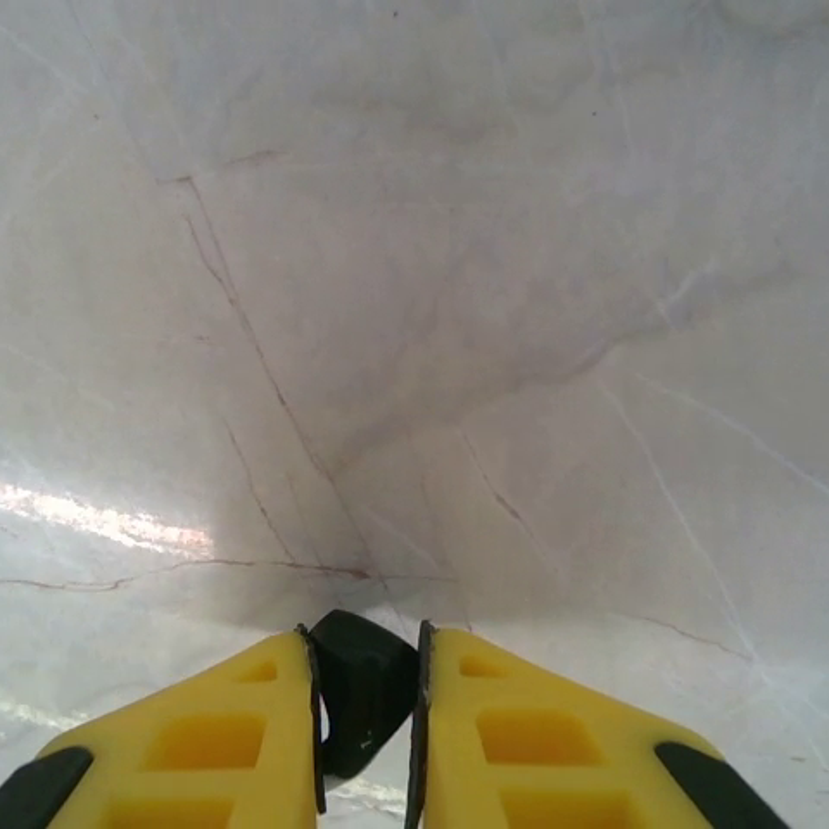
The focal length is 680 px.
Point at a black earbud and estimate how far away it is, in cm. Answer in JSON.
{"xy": [358, 667], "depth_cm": 8.7}
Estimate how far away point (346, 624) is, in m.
0.094
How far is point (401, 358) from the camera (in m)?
0.088
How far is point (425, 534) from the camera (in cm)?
9.7
